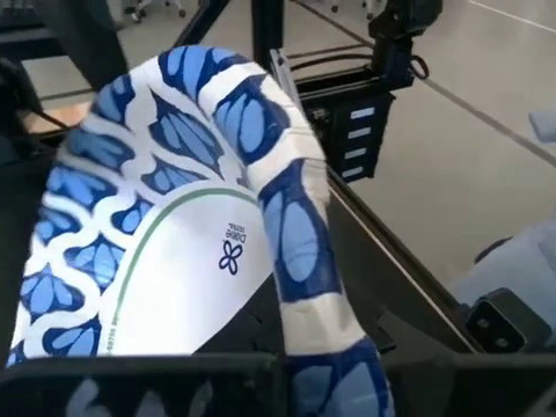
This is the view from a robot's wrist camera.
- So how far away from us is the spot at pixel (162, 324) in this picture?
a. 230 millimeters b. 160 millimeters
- b
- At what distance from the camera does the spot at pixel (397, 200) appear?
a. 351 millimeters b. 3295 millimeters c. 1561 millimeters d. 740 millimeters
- c
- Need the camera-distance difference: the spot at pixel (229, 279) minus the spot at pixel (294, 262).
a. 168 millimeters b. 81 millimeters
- b
